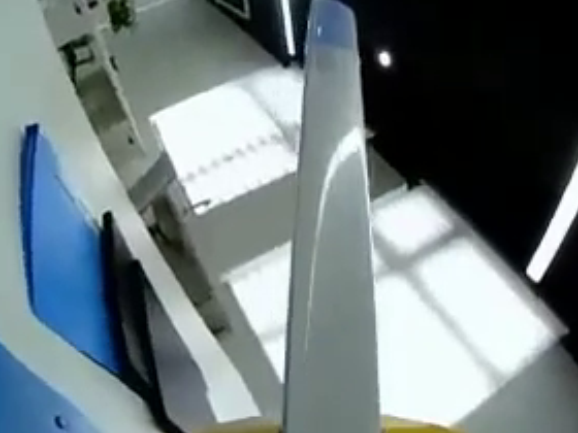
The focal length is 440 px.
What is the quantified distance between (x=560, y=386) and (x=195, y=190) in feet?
10.526

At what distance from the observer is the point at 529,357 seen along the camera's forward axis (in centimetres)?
235.9

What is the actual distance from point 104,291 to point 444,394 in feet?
7.780

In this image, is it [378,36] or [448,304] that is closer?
[448,304]

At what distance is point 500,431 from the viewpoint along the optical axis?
2096 mm

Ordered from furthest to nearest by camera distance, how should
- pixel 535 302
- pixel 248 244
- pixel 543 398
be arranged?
pixel 248 244
pixel 535 302
pixel 543 398

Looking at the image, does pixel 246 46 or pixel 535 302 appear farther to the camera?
pixel 246 46

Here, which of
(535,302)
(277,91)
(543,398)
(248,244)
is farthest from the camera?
(277,91)

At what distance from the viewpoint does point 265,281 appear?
10.031ft

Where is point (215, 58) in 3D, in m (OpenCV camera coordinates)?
(-0.962, -1.991, 5.245)

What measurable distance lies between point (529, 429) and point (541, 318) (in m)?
0.796

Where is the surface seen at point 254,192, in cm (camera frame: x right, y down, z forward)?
(-28.5, -19.5, 362.3)

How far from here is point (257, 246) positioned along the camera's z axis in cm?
326.1

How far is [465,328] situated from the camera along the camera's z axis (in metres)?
2.583

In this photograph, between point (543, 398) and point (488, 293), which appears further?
point (488, 293)

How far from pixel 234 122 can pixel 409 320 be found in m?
2.654

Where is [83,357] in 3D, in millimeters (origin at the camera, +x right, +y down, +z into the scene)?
(-189, 127, 351)

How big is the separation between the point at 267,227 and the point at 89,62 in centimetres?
221.2

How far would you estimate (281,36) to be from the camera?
4874 millimetres

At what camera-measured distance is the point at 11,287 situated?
0.274 m

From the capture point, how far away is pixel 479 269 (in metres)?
2.847

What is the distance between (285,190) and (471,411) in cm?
221.5

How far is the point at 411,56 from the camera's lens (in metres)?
3.147
